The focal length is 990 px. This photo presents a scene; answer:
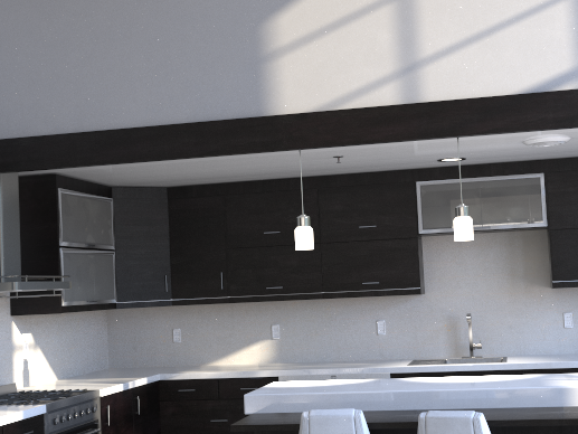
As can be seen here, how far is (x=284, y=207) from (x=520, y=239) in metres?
1.76

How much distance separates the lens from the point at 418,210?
717 cm

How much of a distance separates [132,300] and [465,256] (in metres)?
2.51

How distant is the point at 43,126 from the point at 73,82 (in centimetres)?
31

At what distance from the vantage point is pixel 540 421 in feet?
13.3

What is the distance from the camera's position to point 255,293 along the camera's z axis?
24.3 feet

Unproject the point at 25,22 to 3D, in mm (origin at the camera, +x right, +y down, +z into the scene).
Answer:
(-1529, -1124, 5754)

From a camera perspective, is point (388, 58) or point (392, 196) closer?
point (388, 58)

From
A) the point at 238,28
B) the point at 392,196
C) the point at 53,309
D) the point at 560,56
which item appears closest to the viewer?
the point at 560,56

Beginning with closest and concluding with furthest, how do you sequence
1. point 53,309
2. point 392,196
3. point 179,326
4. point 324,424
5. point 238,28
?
point 324,424
point 238,28
point 53,309
point 392,196
point 179,326

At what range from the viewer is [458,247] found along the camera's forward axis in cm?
743

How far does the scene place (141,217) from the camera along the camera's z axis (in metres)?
7.48

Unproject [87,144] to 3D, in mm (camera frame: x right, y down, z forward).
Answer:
(-1135, -407, 5595)

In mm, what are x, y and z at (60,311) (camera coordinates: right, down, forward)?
(-1473, 610, 6407)

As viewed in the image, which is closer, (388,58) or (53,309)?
(388,58)

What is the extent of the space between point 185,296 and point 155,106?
233 centimetres

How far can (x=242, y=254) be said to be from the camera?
7447 mm

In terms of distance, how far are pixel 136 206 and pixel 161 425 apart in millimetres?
1630

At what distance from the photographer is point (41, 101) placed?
5.70 m

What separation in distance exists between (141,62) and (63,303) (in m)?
1.78

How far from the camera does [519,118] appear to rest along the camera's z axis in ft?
16.7

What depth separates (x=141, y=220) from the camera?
294 inches

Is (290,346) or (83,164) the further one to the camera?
(290,346)
